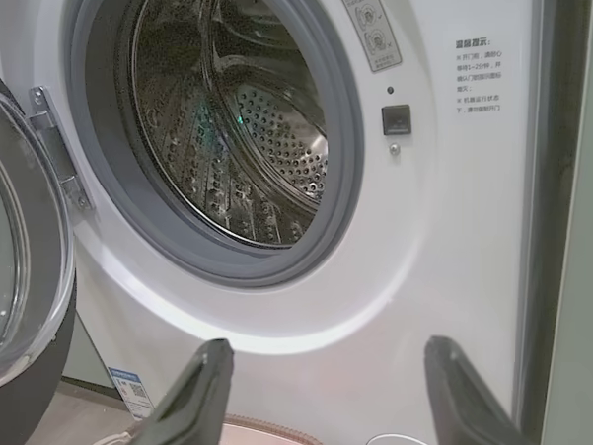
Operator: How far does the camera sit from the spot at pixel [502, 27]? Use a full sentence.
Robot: Along the camera's viewing axis, the spot at pixel [502, 27] is 33.4 centimetres out.
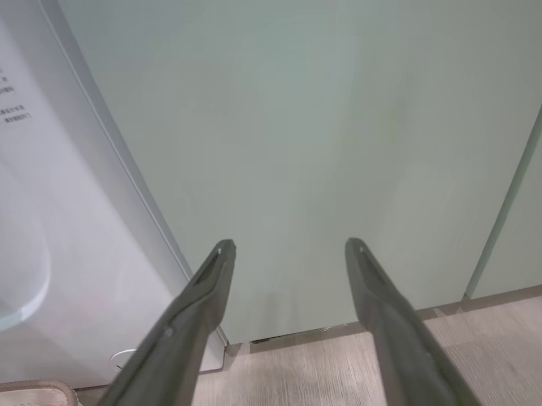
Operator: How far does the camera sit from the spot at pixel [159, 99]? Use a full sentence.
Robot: Along the camera's viewing axis, the spot at pixel [159, 99] is 24.7 centimetres out.
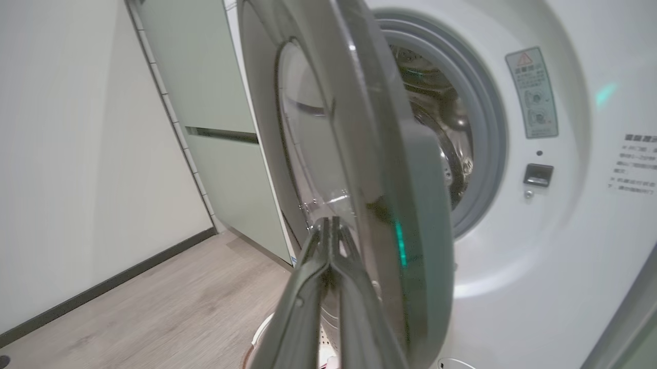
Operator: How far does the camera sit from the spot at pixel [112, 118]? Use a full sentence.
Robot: Along the camera's viewing axis, the spot at pixel [112, 118] is 86.8 centimetres out.
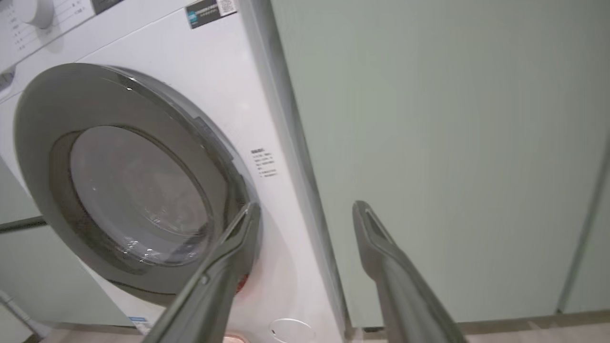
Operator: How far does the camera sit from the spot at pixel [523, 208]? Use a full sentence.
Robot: Along the camera's viewing axis, the spot at pixel [523, 208] is 36.5 centimetres out.
